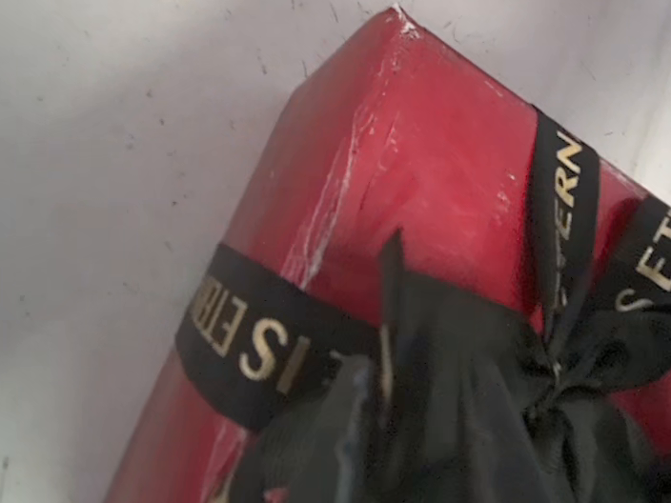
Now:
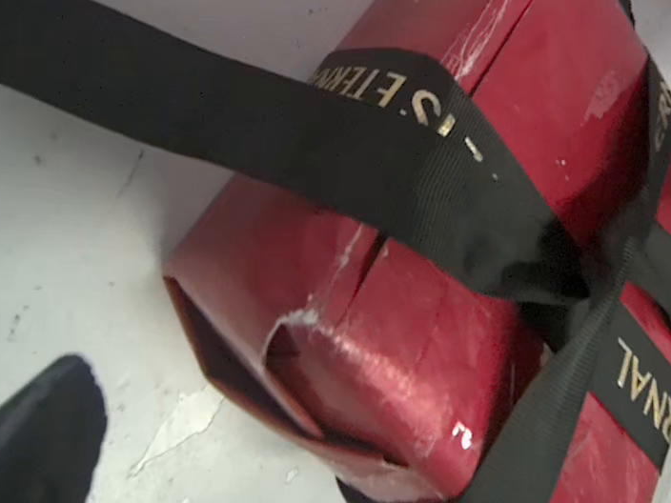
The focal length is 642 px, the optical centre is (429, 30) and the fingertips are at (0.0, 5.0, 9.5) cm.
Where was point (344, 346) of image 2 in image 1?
out of view
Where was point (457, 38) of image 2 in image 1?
[299, 232]
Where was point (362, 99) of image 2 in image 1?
[210, 340]
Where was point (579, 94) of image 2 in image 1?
[470, 209]
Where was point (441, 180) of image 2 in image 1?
[292, 448]
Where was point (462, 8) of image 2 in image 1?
[308, 183]
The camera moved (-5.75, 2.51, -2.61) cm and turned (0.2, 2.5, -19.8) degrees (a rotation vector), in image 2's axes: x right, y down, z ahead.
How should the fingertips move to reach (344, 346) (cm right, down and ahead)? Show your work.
Same point in image 1: out of view, so can't triangulate
Depth by eye ≈ 12.6 cm
Right of the camera ≈ -1.7 cm
Down from the camera ≈ 5.8 cm
From the fingertips = (right, down, depth) - fingertips = (-1.7, 5.8, 12.6) - (0.0, 5.0, 9.5) = (-1.7, 0.8, 3.1) cm
Between the fingers? no
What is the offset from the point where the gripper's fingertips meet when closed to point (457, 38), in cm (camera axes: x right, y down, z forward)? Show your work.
Same point in image 1: (299, 232)
Lens distortion: small
Without the rotation = (299, 232) rotated by (-0.2, -2.5, 19.8) degrees = (208, 175)
Parallax in x = 208 - 457 = -249 px
Pixels from centre = 208 - 429 = -221 px
Depth = (focal length × move right - pixels from centre × move ahead) / parallax = (642 × (-5.75) - (-221) × (-2.61)) / (-249) = (-3691.5 - 576.81) / (-249) = -4268.31 / (-249) = 17.1 cm
Right of the camera = (x - centre x) × depth / focal length = (457 - 429) × 17.1 / 642 = 0.7 cm
Down from the camera = (y - centre y) × depth / focal length = (38 - 30) × 17.1 / 642 = 0.2 cm
From the fingertips = (right, down, depth) - fingertips = (0.7, 0.2, 17.1) - (0.0, 5.0, 9.5) = (0.7, -4.8, 7.6) cm
Between the fingers? no
